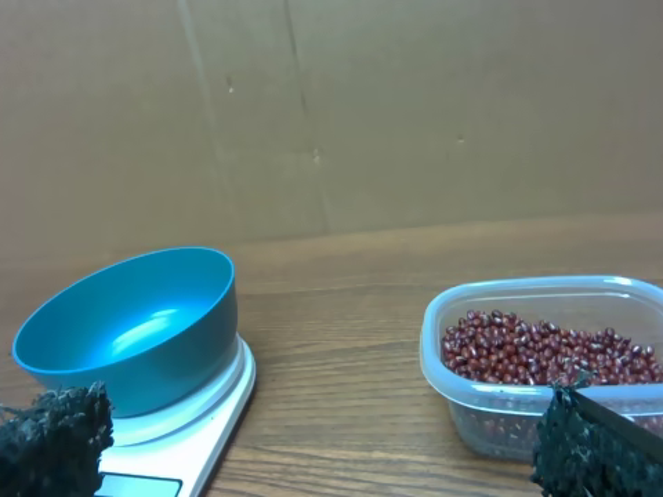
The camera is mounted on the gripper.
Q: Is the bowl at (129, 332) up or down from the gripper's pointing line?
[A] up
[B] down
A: B
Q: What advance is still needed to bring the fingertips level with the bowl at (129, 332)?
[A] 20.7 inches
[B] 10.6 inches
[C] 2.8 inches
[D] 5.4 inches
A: B
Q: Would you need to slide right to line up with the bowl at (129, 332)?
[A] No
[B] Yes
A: A
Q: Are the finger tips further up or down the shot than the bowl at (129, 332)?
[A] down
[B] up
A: A
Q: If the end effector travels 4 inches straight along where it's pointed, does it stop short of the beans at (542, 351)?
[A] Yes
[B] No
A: A
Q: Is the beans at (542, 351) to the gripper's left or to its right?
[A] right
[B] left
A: A
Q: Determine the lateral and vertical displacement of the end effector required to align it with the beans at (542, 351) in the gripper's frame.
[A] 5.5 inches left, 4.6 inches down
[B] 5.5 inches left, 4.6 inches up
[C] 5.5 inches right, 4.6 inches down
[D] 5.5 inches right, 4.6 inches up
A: C
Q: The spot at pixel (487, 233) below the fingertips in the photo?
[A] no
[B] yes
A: A
